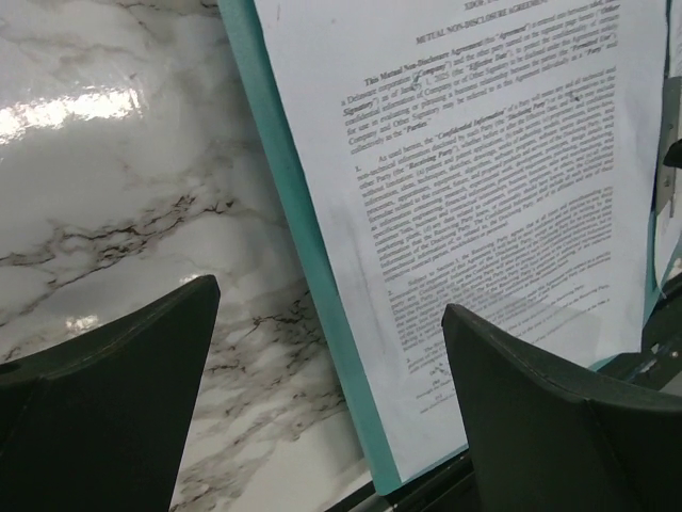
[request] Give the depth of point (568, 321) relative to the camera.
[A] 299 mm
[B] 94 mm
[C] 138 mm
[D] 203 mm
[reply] A
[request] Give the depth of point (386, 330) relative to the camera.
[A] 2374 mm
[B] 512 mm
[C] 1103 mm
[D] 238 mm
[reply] D
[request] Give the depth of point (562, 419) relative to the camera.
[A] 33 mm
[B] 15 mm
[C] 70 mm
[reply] C
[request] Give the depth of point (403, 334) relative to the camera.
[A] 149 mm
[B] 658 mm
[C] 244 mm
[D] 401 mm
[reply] C
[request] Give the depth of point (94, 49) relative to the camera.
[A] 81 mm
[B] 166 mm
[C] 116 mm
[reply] B
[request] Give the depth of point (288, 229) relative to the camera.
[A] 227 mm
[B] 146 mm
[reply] A
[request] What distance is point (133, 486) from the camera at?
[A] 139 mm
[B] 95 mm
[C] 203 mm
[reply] B
